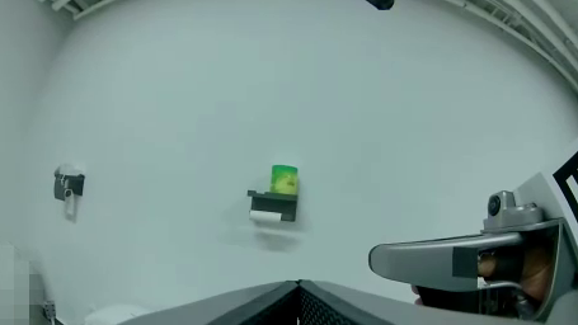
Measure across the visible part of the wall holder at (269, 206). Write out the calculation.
Physical size: about 16.7 cm
Edges: (252, 206), (296, 209)
Size in the image = sqrt((296 - 252)^2 + (209 - 206)^2) = 44 px
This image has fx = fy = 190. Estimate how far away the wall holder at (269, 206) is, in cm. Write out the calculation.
Depth = focal length * physical size / size in the image = 190 * 16.7 / 44 = 72.1 cm
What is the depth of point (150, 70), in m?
0.77
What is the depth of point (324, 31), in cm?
79.1
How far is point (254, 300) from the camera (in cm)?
8.0
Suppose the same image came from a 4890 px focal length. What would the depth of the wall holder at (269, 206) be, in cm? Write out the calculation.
Depth = focal length * physical size / size in the image = 4890 * 16.7 / 44 = 1856.0 cm
